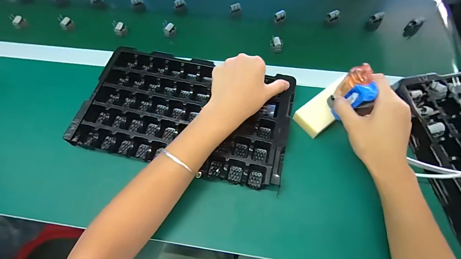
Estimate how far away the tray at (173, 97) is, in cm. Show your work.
Endpoints: (82, 104), (287, 142)
Actual size: about 36.2 cm
Size in the image = sqrt((287 - 82)^2 + (142 - 104)^2) = 208 px
Focal length: about 230 px
Depth = focal length * actual size / size in the image = 230 * 36.2 / 208 = 40.0 cm
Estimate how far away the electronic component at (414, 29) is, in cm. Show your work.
Endpoints: (420, 17), (405, 37)
Actual size: about 5.4 cm
Size in the image = sqrt((420 - 405)^2 + (37 - 17)^2) = 25 px
Depth = focal length * actual size / size in the image = 230 * 5.4 / 25 = 49.7 cm
